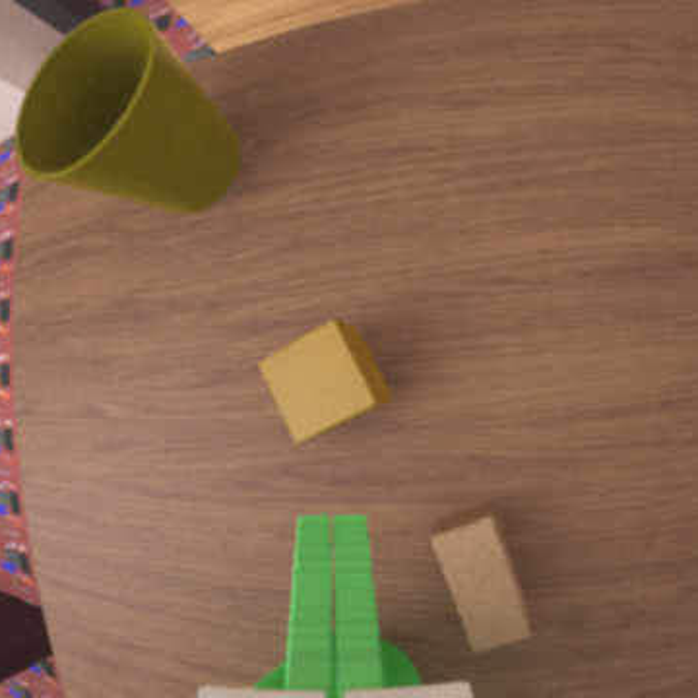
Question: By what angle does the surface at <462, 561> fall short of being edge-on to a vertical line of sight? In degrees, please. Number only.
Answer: 90

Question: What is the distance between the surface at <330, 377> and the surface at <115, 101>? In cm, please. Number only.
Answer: 18.3

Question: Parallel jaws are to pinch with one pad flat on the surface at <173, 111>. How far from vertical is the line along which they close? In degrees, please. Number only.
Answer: 83

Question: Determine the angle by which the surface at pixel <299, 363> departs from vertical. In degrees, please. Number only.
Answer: 90

